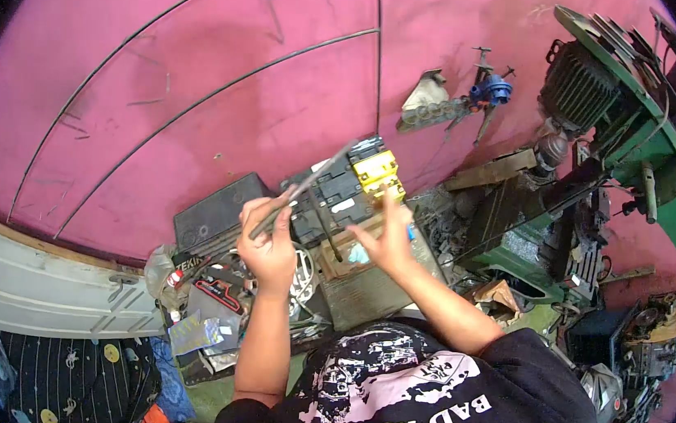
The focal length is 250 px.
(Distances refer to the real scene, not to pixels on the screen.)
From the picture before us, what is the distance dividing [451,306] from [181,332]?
2.728ft

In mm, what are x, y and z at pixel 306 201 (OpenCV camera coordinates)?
(-91, -30, 720)

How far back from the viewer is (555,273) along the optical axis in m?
0.855

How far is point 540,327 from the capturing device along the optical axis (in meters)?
1.212

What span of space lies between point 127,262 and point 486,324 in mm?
1110

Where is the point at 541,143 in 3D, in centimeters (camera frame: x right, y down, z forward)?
(144.2, -50.1, 130.9)

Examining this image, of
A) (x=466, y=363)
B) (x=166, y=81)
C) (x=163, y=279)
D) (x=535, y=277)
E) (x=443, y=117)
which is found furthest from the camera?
(x=535, y=277)

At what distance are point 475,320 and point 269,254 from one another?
34.5 cm

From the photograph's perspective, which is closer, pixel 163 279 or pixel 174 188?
pixel 174 188

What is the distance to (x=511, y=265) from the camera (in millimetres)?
966

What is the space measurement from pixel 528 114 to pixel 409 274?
1.951 meters

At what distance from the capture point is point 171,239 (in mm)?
795

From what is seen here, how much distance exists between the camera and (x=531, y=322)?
126.6 centimetres

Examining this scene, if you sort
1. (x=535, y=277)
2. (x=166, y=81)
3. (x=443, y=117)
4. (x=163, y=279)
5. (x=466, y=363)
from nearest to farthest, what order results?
(x=466, y=363) < (x=166, y=81) < (x=443, y=117) < (x=163, y=279) < (x=535, y=277)

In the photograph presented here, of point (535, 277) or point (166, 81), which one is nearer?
point (166, 81)

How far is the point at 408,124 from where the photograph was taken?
553mm

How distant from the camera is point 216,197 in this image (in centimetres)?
63.4

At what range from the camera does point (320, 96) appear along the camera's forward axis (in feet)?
1.818

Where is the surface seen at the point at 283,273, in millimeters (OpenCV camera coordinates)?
(-69, 79, 309)

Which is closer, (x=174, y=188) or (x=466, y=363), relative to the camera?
(x=466, y=363)

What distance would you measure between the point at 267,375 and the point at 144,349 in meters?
2.049

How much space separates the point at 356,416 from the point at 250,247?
0.235 m

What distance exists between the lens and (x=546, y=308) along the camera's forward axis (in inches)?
47.59
